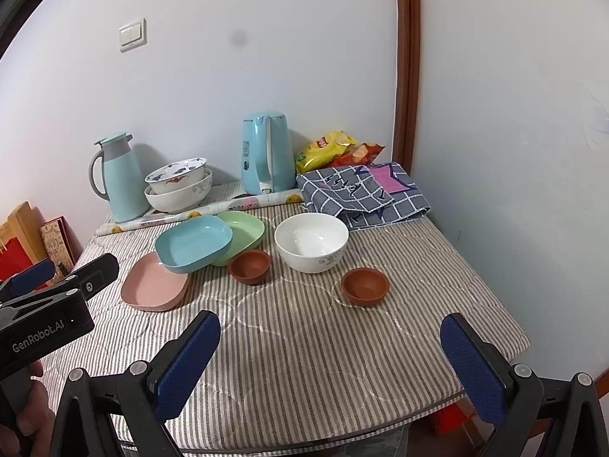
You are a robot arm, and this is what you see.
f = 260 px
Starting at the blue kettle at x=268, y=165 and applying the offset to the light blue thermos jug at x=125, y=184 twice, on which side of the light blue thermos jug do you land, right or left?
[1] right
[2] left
[2]
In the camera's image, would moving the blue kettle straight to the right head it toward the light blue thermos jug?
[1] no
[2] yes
[1]
